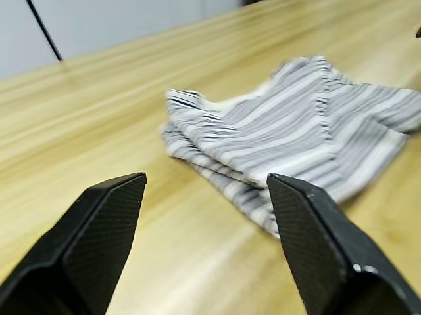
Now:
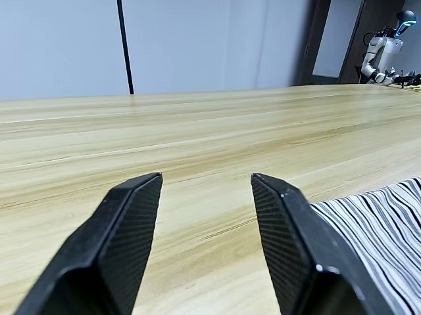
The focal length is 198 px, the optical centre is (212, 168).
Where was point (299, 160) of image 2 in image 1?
[249, 81]
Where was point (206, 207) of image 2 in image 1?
[157, 151]
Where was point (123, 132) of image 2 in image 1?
[57, 103]
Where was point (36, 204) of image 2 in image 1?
out of view
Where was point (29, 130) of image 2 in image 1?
out of view
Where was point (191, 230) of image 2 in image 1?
hidden
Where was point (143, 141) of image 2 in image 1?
[80, 105]
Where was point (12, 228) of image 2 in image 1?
out of view
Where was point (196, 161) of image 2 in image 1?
[141, 110]
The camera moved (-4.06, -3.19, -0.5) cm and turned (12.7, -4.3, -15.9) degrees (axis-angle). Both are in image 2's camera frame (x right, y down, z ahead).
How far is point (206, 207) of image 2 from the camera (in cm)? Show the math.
Same point in image 1: (157, 151)
Lens distortion: small
With the camera's turn undone = (157, 151) rotated by (-12.7, 4.3, 15.9) degrees = (173, 182)
Shift in x = 173 - 206 = -33 px
Pixels from centre = 173 - 212 = -39 px
Depth = (focal length × move right - pixels from centre × move ahead) / shift = (198 × (-4.06) - (-39) × (-0.5)) / (-33) = (-803.88 - 19.5) / (-33) = -823.38 / (-33) = 25.0 cm
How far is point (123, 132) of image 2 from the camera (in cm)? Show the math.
Same point in image 1: (57, 103)
Lens distortion: small
With the camera's turn undone = (57, 103) rotated by (-12.7, 4.3, 15.9) degrees = (103, 117)
Shift in x = 103 - 123 = -20 px
Pixels from centre = 103 - 212 = -109 px
Depth = (focal length × move right - pixels from centre × move ahead) / shift = (198 × (-4.06) - (-109) × (-0.5)) / (-20) = (-803.88 - 54.5) / (-20) = -858.38 / (-20) = 42.9 cm
